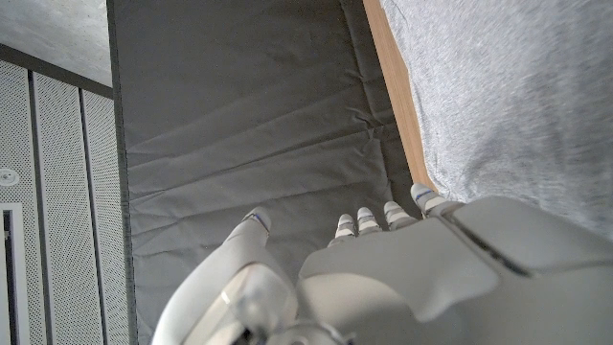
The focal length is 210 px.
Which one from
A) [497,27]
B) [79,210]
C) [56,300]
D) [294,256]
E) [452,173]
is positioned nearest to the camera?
[497,27]

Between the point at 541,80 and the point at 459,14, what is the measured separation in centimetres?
8.8

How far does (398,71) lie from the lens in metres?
0.371

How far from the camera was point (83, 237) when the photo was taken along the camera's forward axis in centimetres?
103.4

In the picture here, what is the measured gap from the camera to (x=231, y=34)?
59.6 centimetres

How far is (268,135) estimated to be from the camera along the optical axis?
0.539m

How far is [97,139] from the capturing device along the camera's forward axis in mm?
1167

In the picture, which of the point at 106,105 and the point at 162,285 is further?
the point at 106,105

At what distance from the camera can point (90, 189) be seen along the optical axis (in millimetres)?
1094

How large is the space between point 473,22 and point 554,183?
0.113m

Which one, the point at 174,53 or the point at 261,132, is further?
the point at 174,53

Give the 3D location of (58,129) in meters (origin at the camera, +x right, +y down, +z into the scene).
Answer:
(-1.203, -0.235, 1.027)

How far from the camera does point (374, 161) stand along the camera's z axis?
47.7cm

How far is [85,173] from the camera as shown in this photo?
3.575ft

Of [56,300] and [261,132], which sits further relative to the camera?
[56,300]

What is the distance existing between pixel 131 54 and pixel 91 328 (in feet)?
3.733

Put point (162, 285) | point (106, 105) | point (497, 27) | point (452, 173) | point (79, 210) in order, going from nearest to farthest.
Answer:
point (497, 27)
point (452, 173)
point (162, 285)
point (79, 210)
point (106, 105)

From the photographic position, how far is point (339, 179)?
1.612 ft

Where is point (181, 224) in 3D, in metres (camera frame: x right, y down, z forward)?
(-0.343, 0.105, 0.579)

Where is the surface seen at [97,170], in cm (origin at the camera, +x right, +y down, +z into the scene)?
(-112.8, -6.2, 113.8)

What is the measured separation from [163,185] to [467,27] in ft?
2.304

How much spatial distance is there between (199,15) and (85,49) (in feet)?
2.939

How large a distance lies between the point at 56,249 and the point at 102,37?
3.040 feet
